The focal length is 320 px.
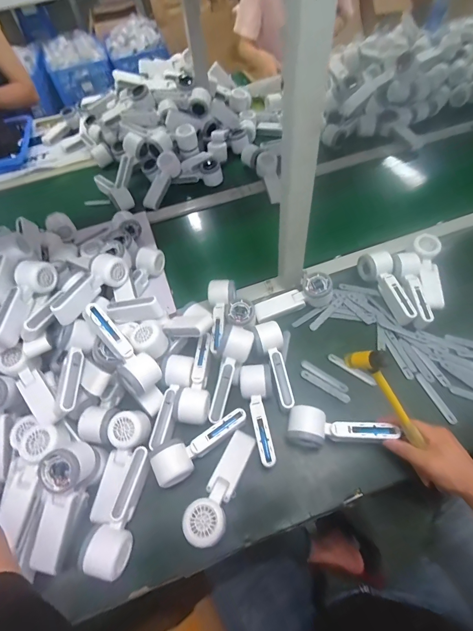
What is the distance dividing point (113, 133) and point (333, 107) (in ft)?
2.271

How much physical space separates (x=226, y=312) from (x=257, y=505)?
33.2 cm

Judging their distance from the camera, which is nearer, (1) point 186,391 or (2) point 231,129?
(1) point 186,391

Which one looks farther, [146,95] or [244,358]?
[146,95]

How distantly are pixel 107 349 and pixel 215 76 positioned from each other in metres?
0.916

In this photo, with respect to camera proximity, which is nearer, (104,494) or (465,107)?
(104,494)

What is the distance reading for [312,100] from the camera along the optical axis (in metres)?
0.381

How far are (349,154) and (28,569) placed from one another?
127.6 cm

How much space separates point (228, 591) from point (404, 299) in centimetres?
64.2

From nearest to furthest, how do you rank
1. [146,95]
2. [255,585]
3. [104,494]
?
[104,494] < [255,585] < [146,95]

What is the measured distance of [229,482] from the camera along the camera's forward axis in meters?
0.482

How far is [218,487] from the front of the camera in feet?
1.564

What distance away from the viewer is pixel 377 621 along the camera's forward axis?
0.509 m

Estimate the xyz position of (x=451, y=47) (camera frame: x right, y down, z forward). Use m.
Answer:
(0.700, -0.871, 1.025)

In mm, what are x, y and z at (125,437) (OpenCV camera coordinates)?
(-177, 195, 503)

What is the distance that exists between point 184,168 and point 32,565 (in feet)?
2.913

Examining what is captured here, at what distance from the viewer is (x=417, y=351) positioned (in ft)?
1.972

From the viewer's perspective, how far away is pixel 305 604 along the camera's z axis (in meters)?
0.532

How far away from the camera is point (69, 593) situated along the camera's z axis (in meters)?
0.436

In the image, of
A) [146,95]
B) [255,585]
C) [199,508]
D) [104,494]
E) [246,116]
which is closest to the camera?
[199,508]

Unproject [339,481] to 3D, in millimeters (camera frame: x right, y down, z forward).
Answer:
(162, 260, 496)

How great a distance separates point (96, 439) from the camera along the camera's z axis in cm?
52.8

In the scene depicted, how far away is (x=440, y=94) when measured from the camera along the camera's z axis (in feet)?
3.405
